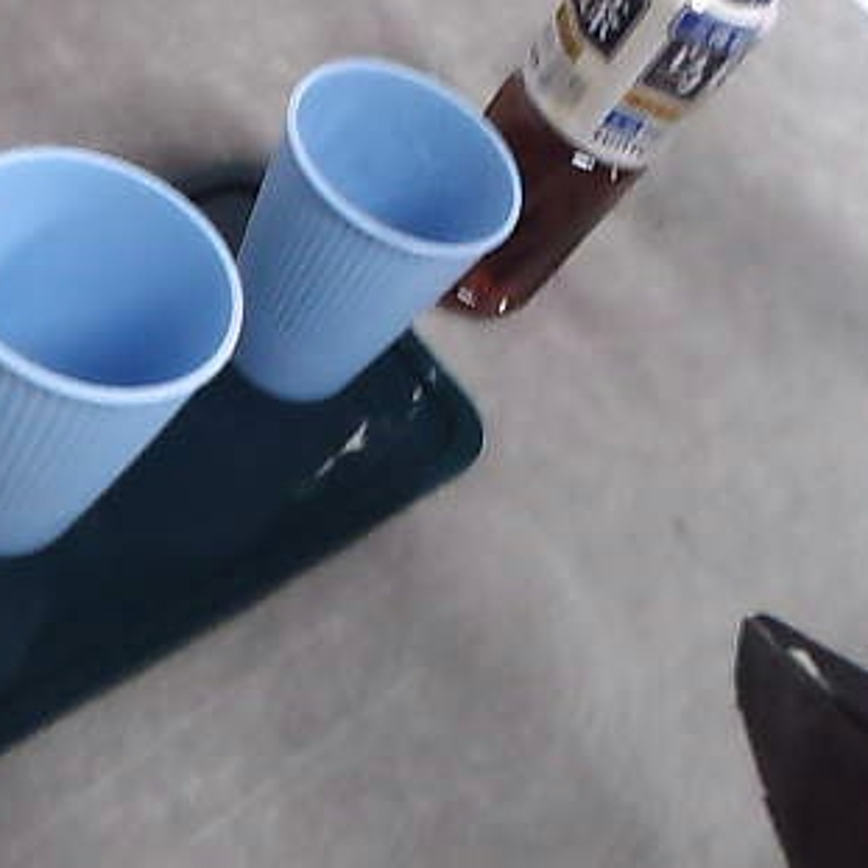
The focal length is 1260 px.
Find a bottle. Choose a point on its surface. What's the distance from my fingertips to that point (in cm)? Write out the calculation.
Where the fingertips would meet: pixel (310, 661), depth ~ 12.3 cm
Bottle: pixel (674, 4), depth ~ 41.6 cm
Forward = object depth - fingertip depth = 41.6 - 12.3 = 29.3 cm
Right of the fingertips ~ 12.1 cm
Down from the fingertips ~ -14.5 cm
Straight-line distance = sqrt(forward**2 + right**2 + down**2) = sqrt(29.3**2 + 12.1**2 + (-14.5)**2) = 34.9 cm
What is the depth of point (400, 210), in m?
0.46
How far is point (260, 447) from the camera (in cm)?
45.7
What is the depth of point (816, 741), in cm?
10.4
